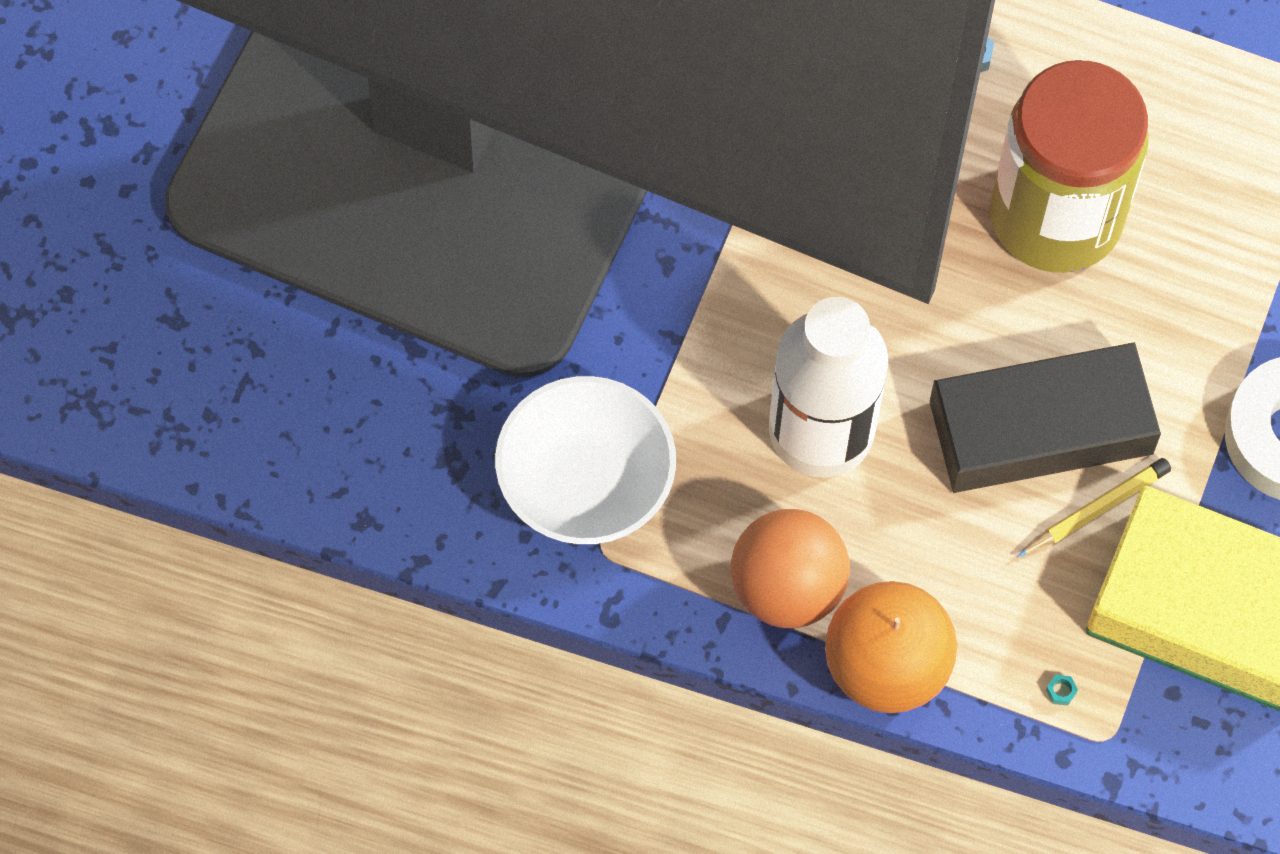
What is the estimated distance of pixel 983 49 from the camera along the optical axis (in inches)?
59.88

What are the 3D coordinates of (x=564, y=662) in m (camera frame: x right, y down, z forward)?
(-0.055, 0.171, 2.698)

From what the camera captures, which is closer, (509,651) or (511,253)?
(511,253)

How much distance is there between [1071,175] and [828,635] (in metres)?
0.246

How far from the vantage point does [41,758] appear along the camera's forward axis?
266.6cm

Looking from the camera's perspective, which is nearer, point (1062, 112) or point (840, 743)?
point (1062, 112)

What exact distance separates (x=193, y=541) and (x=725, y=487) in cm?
99.5

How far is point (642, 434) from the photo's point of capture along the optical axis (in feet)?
5.917

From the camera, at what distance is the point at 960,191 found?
1870 millimetres

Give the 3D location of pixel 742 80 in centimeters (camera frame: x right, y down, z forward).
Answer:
(4.5, -15.2, 162.5)

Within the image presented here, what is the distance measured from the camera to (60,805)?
8.705 feet

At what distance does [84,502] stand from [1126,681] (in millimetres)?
1164

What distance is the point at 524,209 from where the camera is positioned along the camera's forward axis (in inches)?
72.99

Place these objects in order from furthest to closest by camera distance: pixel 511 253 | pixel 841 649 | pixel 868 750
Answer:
pixel 868 750
pixel 511 253
pixel 841 649

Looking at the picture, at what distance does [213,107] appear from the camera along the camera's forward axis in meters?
1.873

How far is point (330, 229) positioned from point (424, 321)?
0.227 feet

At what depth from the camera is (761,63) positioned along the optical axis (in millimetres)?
1603
